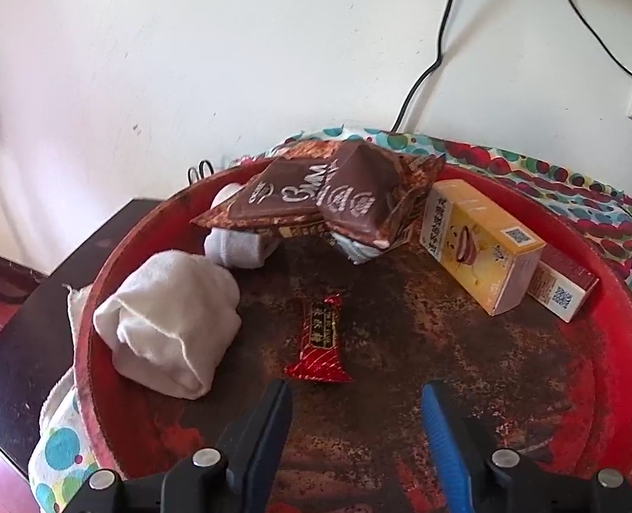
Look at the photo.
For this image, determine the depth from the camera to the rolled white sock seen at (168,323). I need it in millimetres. Approximately 146 mm.
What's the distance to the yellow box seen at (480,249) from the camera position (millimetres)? Approximately 203 mm.
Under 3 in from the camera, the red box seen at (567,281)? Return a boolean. False
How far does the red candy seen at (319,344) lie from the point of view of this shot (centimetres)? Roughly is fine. Approximately 17 cm.
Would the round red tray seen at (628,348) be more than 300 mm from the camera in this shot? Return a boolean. False
